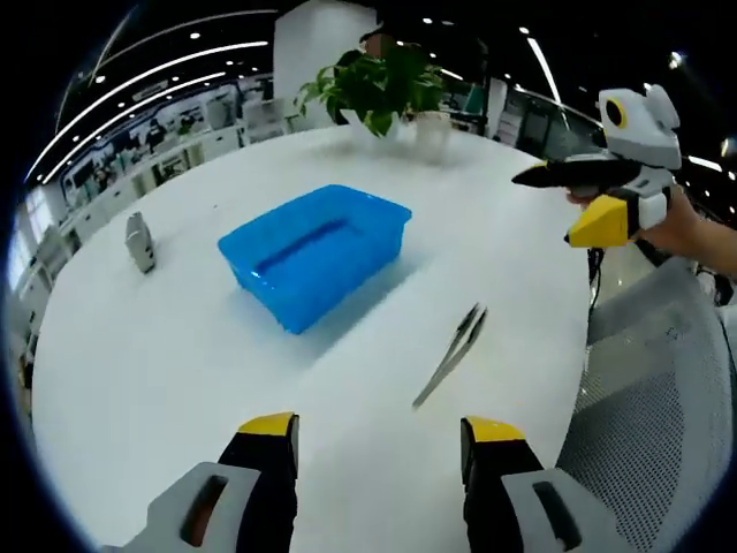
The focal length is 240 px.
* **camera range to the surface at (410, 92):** 42.4 cm
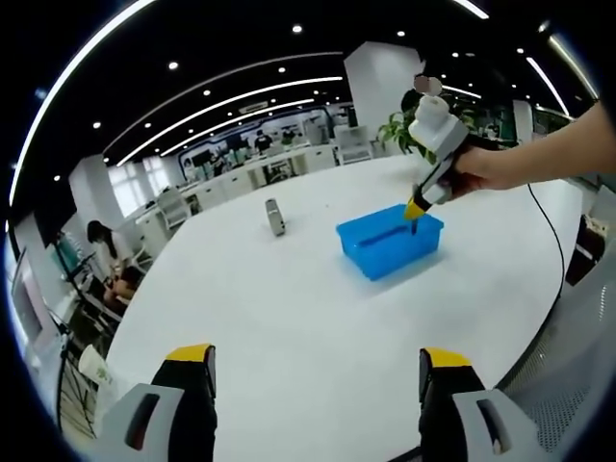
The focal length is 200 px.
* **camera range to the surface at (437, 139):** 19.6 cm
